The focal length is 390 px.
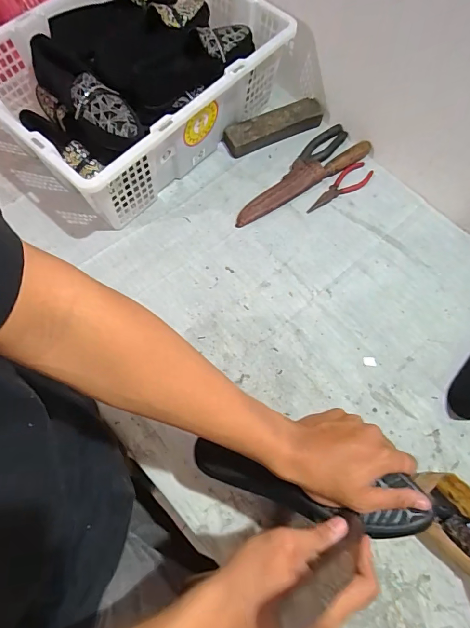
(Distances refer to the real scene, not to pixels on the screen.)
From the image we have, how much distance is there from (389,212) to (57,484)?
0.662 m

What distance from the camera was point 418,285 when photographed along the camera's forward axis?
66.1cm

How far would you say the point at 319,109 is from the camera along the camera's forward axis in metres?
0.753

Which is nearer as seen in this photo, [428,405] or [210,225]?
[428,405]

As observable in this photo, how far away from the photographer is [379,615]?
1.639ft

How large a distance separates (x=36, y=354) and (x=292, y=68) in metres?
0.743

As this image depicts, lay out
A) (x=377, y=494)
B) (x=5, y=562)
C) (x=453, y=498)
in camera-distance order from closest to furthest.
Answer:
(x=5, y=562)
(x=377, y=494)
(x=453, y=498)

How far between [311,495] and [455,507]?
0.302m

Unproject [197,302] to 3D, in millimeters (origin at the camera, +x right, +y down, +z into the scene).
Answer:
(-63, -19, 649)

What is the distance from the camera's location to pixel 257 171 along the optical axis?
29.20 inches

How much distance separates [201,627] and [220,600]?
0.021m

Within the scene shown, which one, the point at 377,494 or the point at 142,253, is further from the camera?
the point at 142,253

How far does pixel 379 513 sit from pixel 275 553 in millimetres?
127

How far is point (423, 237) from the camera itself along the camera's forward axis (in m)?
0.686

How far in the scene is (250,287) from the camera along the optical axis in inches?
25.85

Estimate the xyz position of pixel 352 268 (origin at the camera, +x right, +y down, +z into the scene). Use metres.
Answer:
(0.203, -0.079, 0.669)

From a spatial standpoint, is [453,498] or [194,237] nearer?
[453,498]

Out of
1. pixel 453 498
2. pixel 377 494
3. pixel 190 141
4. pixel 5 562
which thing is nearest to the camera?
pixel 5 562

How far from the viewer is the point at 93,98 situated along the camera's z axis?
1.939 ft

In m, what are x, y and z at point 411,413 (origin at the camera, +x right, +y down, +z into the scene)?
(0.271, 0.152, 0.592)

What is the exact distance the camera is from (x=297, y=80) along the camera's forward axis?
765 mm

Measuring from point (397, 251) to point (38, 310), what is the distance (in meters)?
0.607

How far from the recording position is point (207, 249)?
68.0cm
